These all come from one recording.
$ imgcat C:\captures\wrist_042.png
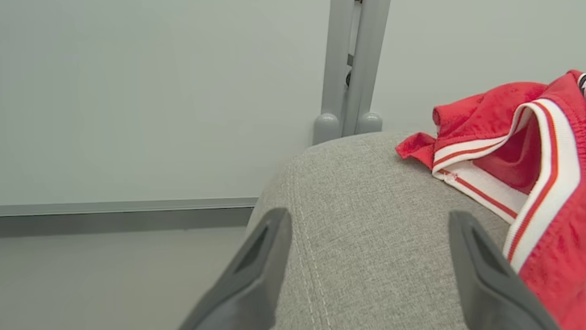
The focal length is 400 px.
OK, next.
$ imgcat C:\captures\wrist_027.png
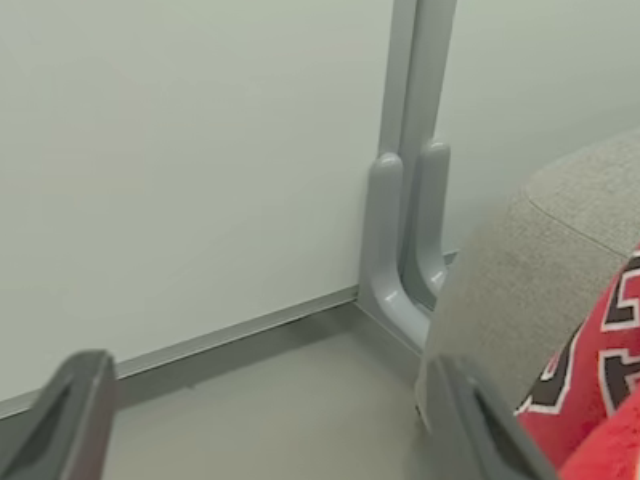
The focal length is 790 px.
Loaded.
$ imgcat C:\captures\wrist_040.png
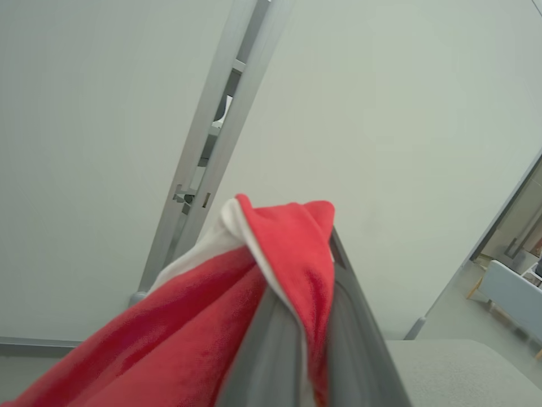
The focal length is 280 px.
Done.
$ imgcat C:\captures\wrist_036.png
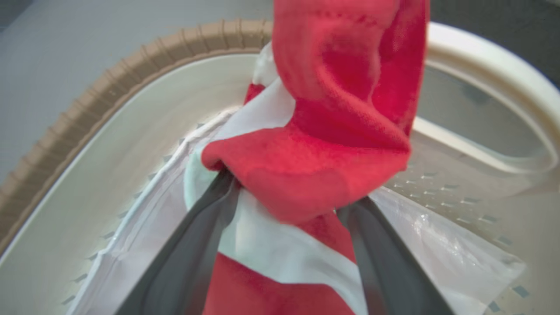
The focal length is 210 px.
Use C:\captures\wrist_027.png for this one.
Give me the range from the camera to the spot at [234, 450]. 30.6 inches
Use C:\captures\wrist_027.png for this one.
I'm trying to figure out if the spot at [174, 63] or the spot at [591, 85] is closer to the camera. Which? the spot at [174, 63]
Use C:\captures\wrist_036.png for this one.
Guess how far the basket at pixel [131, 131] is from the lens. 4.1 inches
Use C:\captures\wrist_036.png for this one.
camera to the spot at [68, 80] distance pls 9.3 inches
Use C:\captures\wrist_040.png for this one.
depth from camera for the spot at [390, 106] 23.8 inches
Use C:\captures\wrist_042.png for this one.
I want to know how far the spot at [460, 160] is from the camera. 9.9 inches
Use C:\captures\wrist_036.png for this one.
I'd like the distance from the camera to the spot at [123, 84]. 3.6 inches
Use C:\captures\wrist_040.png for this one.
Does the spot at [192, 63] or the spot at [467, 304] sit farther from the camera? the spot at [467, 304]
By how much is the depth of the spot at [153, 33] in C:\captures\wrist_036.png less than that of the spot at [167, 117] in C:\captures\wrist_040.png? 10.6 inches
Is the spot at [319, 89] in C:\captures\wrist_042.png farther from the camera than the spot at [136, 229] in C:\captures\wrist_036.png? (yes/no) yes
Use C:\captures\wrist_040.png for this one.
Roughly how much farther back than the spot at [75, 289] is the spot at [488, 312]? 50.7 inches
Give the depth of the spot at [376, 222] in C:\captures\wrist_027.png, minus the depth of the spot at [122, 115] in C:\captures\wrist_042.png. 10.8 inches
